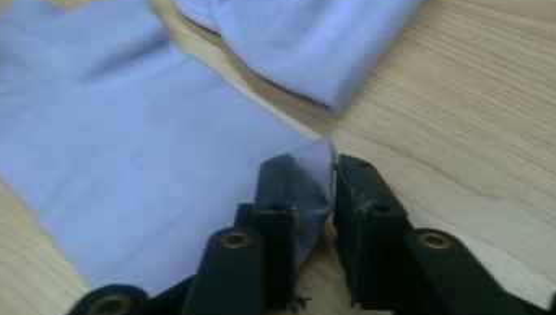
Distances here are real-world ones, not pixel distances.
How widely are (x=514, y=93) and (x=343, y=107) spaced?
0.066 meters

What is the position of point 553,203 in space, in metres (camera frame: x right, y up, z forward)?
(0.094, -0.016, 0.118)

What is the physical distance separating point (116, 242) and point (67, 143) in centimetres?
4.4

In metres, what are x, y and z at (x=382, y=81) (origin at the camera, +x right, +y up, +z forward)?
(0.041, 0.030, 0.140)

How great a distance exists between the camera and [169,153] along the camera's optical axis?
0.419 ft

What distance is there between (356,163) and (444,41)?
0.088 metres

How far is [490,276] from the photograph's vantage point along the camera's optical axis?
2.32 inches

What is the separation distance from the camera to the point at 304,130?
0.133 meters

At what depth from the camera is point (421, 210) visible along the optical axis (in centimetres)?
11.9

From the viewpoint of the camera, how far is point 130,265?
111 millimetres

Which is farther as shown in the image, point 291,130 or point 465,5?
point 465,5

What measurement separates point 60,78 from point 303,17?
98 millimetres

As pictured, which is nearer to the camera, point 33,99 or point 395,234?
point 395,234

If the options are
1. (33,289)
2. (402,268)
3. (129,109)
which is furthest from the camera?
(129,109)

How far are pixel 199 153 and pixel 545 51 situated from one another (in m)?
0.144

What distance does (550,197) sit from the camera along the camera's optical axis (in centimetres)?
11.9

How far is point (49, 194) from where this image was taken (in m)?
0.124

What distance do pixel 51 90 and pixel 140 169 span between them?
0.173ft

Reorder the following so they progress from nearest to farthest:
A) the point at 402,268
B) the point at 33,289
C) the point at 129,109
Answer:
the point at 402,268, the point at 33,289, the point at 129,109

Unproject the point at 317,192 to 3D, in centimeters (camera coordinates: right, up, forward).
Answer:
(1.1, -0.9, 9.4)

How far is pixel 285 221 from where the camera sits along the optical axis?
73 millimetres

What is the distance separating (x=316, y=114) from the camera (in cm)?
13.5

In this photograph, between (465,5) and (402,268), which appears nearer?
(402,268)
